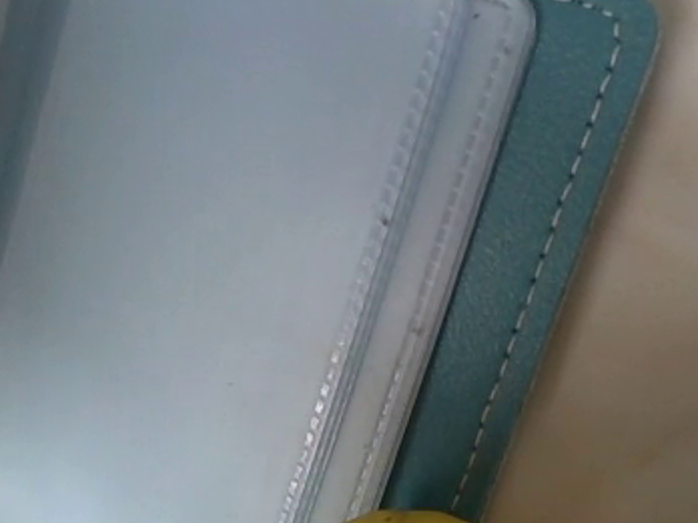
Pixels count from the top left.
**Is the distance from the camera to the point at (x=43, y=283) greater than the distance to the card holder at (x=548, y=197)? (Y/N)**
Y

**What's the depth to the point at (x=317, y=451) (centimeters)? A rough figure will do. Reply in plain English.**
From the lens, the point at (x=317, y=451) is about 9 centimeters away.

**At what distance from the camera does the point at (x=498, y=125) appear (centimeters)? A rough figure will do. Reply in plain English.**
From the viewpoint of this photo, the point at (x=498, y=125) is 8 centimeters away.

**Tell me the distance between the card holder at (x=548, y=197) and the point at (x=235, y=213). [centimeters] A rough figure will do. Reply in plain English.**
Measured point to point, the card holder at (x=548, y=197) and the point at (x=235, y=213) are 4 centimeters apart.

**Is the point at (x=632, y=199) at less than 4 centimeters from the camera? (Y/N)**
N

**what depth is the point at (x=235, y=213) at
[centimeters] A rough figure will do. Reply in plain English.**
The estimated depth of the point at (x=235, y=213) from the camera is 10 centimeters.

